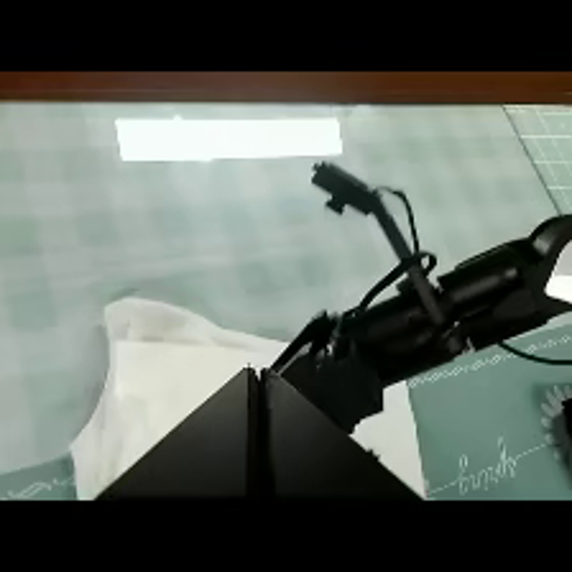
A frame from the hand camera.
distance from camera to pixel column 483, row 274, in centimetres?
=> roughly 44.1 cm
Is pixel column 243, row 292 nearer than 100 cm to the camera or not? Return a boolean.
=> true
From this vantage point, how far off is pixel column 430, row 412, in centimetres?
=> roughly 68.9 cm
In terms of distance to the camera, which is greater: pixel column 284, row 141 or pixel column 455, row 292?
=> pixel column 284, row 141
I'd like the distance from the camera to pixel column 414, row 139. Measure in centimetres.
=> roughly 86.4 cm
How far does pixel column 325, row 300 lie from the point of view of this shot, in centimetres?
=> roughly 69.0 cm
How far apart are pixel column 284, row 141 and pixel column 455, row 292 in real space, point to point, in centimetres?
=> roughly 38.3 cm
